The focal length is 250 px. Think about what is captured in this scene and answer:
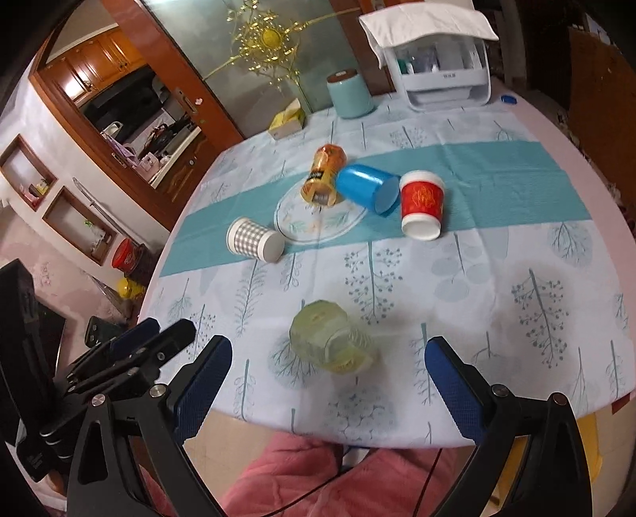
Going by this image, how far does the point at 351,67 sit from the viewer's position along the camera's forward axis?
24.74 inches

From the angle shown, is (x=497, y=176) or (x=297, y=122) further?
(x=297, y=122)

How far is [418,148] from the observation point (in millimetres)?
456

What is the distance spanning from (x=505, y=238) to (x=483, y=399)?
32.5cm

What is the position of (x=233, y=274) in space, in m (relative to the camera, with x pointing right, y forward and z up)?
(-0.193, 0.472, -0.001)

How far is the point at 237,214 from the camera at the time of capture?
580 millimetres

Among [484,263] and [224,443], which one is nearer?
[484,263]

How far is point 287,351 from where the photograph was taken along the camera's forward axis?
344 millimetres

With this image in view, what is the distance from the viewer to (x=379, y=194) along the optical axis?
0.36 m

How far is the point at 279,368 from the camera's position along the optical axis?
33.5cm

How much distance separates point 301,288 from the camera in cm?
38.9

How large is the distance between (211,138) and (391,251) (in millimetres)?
1014

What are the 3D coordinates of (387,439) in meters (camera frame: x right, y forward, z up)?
(0.070, 0.236, -0.196)

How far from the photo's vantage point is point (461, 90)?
1.475 feet

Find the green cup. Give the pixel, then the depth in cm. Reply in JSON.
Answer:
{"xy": [328, 342], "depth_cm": 20.8}

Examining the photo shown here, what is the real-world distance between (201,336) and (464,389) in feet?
1.54

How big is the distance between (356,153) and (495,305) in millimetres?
440
